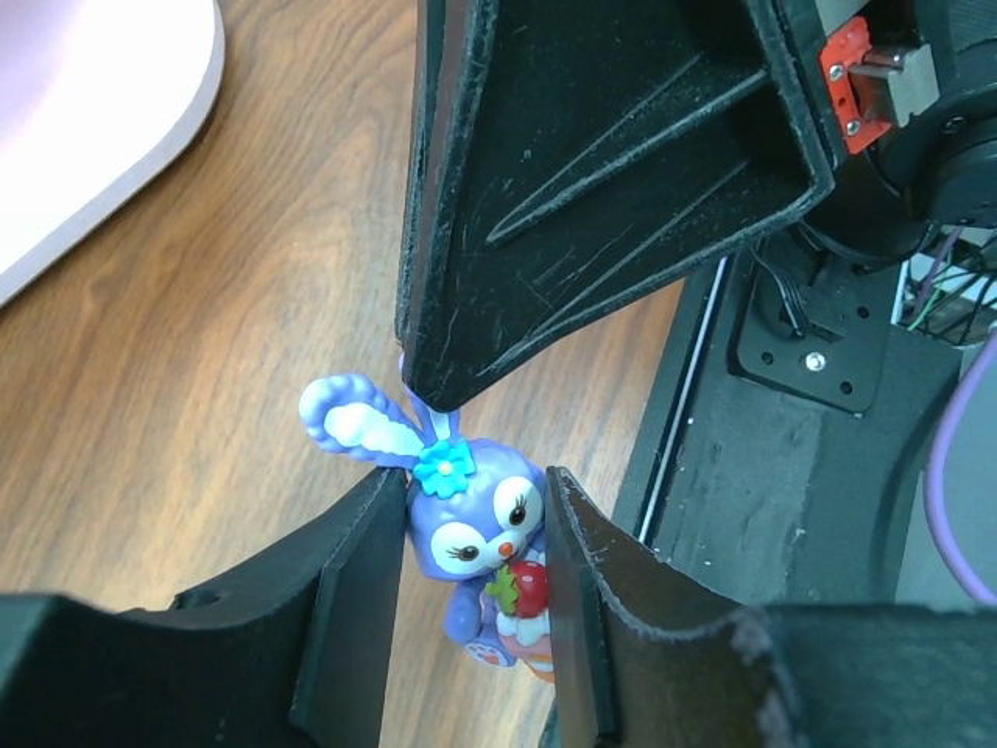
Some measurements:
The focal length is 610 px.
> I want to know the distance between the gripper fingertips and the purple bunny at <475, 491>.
About 0.015m.
